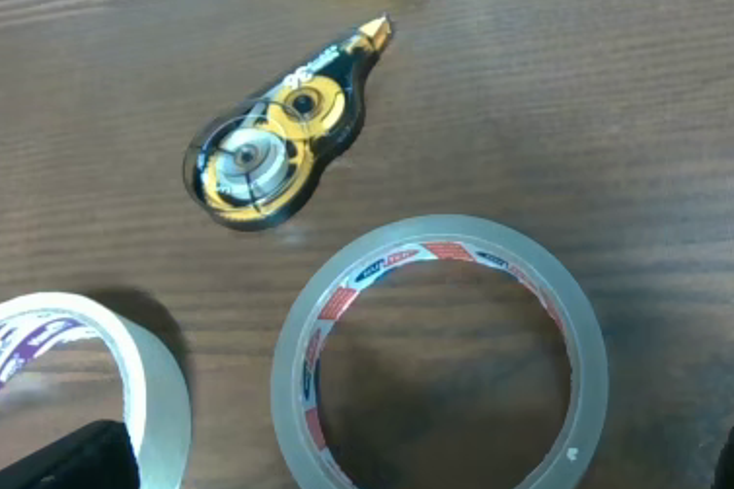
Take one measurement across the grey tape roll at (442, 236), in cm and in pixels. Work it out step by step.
Actual size: about 9.3 cm
Opposite edges: (271, 385), (606, 385)
Size in pixels = 606 - 271 = 335 px
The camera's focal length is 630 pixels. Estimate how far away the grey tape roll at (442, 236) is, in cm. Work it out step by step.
Depth = focal length * actual size / size in pixels = 630 * 9.3 / 335 = 17.5 cm
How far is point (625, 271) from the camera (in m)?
0.187
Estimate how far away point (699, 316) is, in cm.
17.6
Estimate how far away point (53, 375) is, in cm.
21.5
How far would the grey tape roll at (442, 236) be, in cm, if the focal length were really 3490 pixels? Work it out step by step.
Depth = focal length * actual size / size in pixels = 3490 * 9.3 / 335 = 96.9 cm
